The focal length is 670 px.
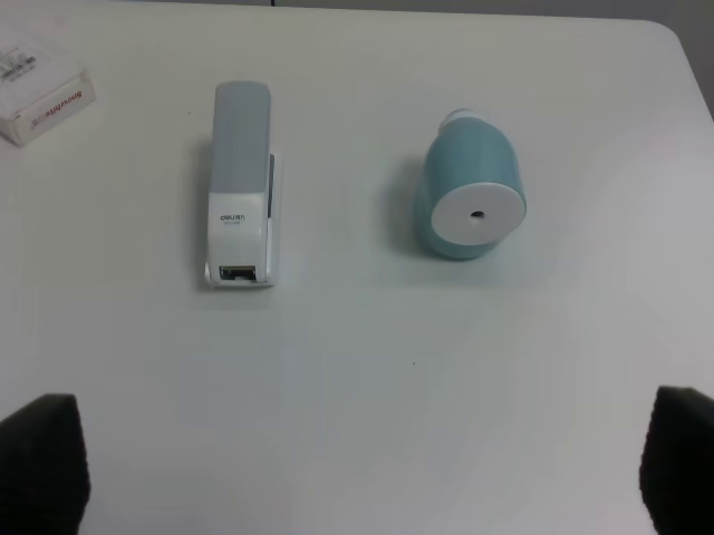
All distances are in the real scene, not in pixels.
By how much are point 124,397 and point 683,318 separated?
36.2cm

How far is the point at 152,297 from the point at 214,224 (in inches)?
2.79

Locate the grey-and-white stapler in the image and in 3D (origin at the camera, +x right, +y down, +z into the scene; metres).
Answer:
(242, 200), at (-0.071, -0.046, 0.427)

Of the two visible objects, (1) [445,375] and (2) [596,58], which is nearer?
(1) [445,375]

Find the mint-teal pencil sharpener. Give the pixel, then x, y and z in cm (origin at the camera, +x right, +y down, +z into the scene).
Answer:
[471,200], at (7.1, -4.4, 41.0)

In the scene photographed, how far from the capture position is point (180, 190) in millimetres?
507

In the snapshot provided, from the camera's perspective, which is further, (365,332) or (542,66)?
(542,66)

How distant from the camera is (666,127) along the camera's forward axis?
22.15 inches

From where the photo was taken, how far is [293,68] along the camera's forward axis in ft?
1.961

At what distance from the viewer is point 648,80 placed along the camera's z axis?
600mm

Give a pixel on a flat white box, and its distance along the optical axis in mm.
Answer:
[39,90], 526 mm

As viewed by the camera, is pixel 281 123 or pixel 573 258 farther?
pixel 281 123

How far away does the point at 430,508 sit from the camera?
14.67 inches

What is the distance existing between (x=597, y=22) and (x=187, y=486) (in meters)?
0.557

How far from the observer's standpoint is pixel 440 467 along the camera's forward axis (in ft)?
1.268

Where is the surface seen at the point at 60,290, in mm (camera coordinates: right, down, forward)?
(-195, 12, 452)

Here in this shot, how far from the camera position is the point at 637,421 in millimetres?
406

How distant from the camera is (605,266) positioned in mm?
475

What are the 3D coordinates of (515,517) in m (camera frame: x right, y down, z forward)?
(0.088, 0.135, 0.371)

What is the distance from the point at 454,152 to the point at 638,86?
0.271m
